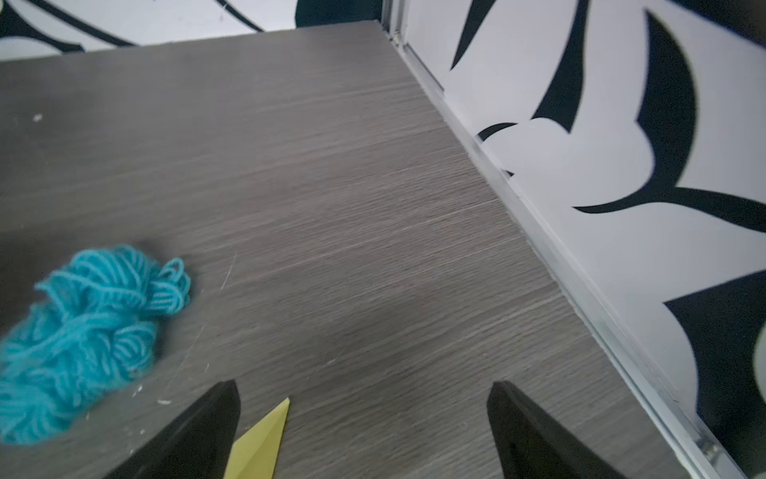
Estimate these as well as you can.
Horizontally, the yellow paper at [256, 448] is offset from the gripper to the left.
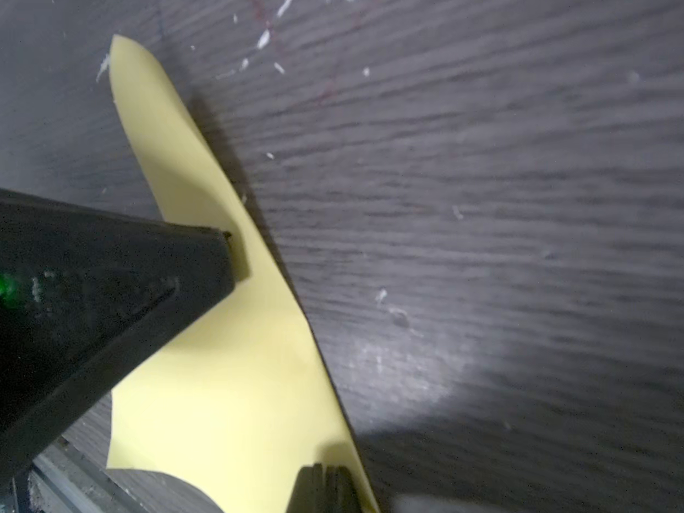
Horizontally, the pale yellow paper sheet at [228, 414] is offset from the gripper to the left.
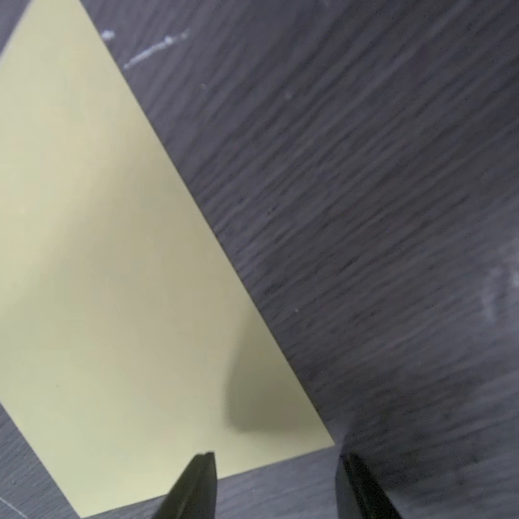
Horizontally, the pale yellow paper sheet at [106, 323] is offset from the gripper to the left.
